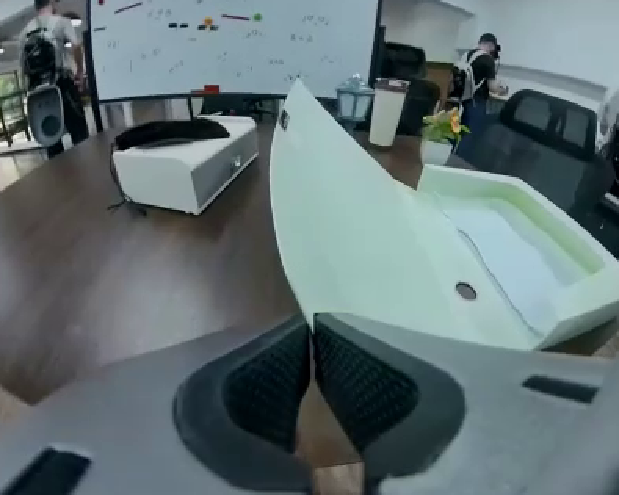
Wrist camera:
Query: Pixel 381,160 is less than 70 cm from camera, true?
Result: Yes
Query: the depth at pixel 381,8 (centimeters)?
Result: 58.7 cm
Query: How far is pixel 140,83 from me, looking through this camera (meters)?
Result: 0.673 m
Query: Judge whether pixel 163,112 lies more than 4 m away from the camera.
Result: No
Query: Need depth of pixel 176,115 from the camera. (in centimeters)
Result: 218.8 cm
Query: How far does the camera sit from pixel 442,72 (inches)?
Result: 114.0 in
